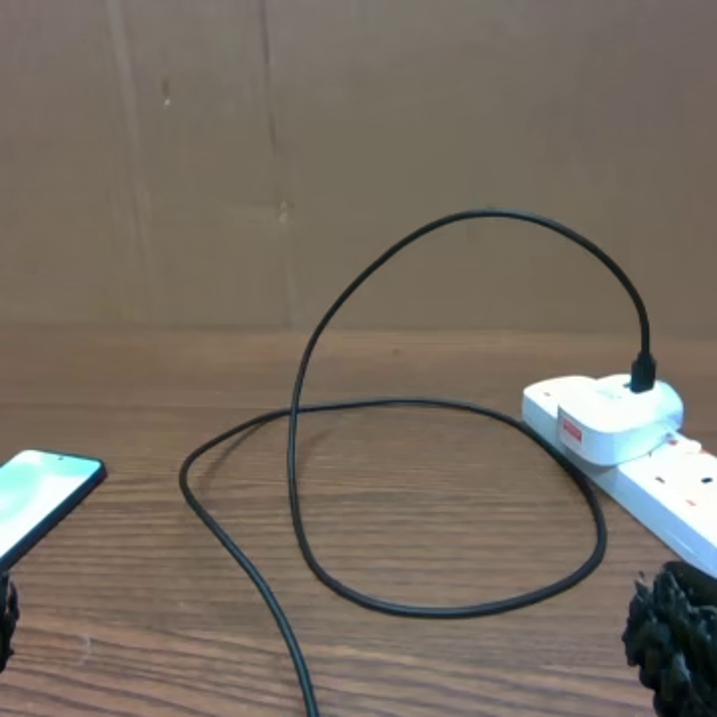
(1) Based on this wrist cam shot, is the phone left of where the TCP is now? (yes/no)
Solution: Yes
(2) What's the approach-axis offset to the phone from the fingertips? [cm]
Solution: 25.1
